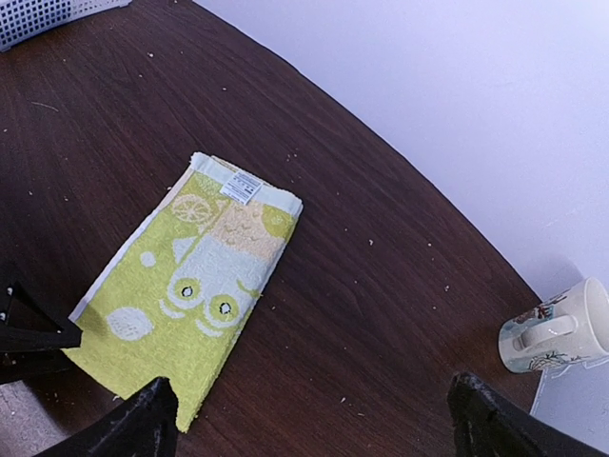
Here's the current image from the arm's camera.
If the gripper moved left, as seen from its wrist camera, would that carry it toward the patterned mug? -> No
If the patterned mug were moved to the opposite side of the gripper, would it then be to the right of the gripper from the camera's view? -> No
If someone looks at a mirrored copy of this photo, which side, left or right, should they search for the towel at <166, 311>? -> Right
